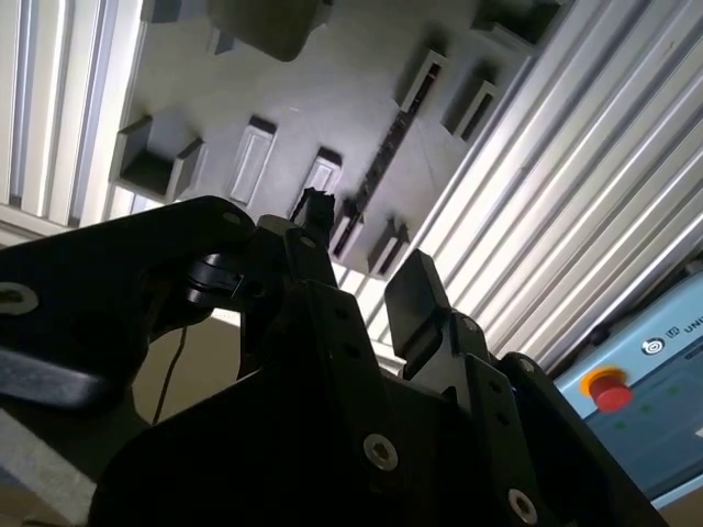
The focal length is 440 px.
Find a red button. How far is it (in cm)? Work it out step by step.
Position in the image: (611, 395)
Endpoints: (602, 377), (619, 409)
Span in pixels = √((619 - 602)² + (409 - 377)²) = 36 px
Actual span ≈ 2.9 cm
Depth = focal length · actual span / span in pixels = 440 · 2.9 / 36 = 35.4 cm
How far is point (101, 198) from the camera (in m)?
0.31
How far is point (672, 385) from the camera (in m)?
0.37
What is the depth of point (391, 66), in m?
0.26
